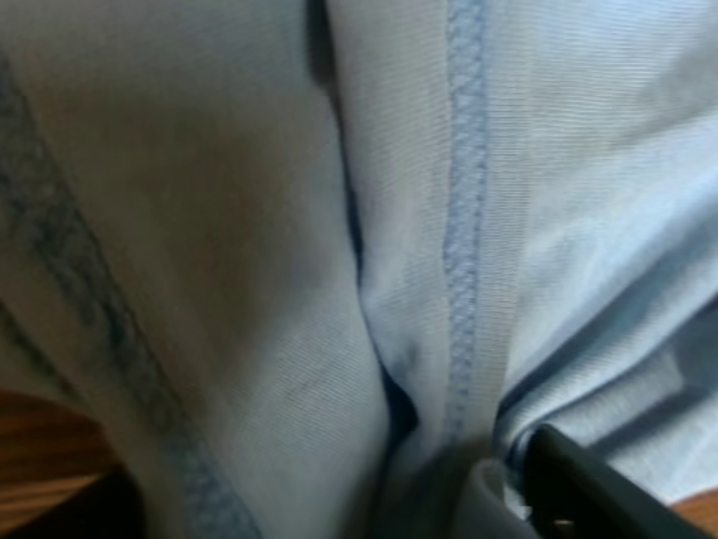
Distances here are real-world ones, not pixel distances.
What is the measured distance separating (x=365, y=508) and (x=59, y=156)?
0.080 m

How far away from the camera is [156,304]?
2.96 inches

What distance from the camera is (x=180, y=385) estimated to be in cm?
7.6

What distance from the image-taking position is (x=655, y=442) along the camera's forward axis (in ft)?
0.377

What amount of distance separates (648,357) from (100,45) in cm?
12.6

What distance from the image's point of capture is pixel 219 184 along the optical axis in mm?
76

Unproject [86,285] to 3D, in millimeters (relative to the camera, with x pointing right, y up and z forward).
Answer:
(-41, -2, 74)

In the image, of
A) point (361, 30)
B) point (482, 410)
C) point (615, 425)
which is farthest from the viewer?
point (615, 425)

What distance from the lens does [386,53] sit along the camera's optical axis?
0.071m

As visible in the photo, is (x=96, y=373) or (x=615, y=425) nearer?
(x=96, y=373)

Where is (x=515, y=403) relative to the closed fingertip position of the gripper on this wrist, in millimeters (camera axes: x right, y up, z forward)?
(32, 5, 10)

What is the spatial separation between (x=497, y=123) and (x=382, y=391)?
5.0 cm

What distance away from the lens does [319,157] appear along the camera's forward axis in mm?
78

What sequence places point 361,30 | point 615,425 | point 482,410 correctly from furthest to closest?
point 615,425, point 482,410, point 361,30

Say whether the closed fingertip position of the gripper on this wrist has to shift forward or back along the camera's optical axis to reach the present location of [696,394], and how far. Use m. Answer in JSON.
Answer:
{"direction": "forward", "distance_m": 0.021}

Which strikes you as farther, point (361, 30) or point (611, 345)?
point (611, 345)

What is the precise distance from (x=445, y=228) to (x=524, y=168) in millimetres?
18

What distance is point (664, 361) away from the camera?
11.6cm

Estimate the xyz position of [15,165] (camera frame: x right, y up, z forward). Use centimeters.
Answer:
(-4.9, 1.5, 7.1)

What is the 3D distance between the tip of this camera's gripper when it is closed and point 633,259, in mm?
71

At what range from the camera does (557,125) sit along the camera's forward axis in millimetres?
90

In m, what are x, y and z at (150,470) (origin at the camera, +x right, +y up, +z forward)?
(-0.030, -0.029, 0.071)

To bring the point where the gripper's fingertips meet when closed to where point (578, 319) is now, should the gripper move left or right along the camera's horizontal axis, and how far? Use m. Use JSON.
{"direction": "right", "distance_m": 0.046}

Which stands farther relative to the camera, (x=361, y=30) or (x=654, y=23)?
(x=654, y=23)

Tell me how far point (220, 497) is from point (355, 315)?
0.036 meters

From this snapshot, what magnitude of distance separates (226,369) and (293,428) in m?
0.015

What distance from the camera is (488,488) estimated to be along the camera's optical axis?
3.27 inches
